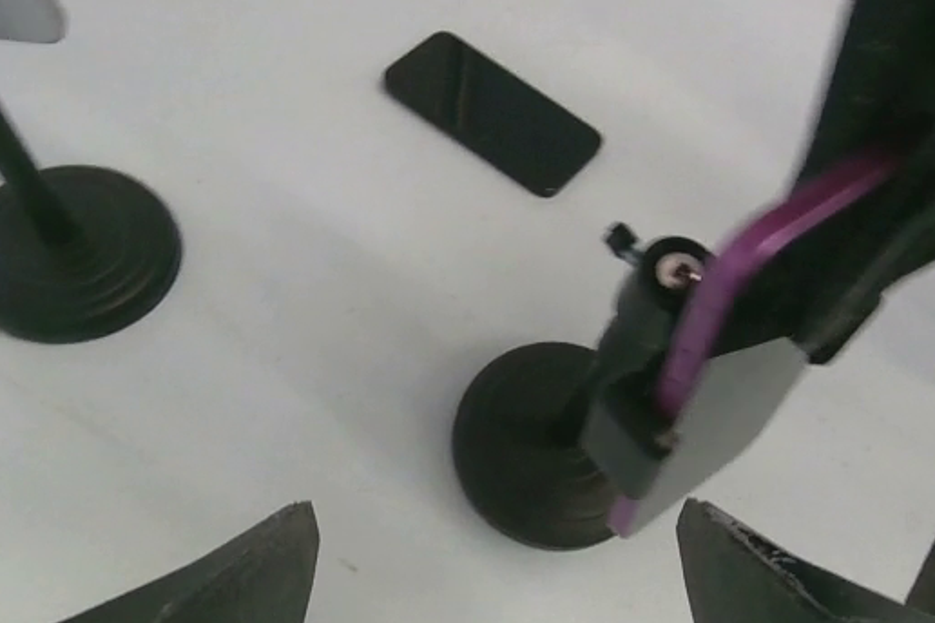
> To hide the part of the small stand seen at column 69, row 250, which half of the photo should you cover, the left or right?
A) right
B) left
B) left
> Would a gripper starting at the left edge of the image have more or less risk of hitting the small stand seen at column 69, row 250 than one at the right edge?
A) less
B) more
B) more
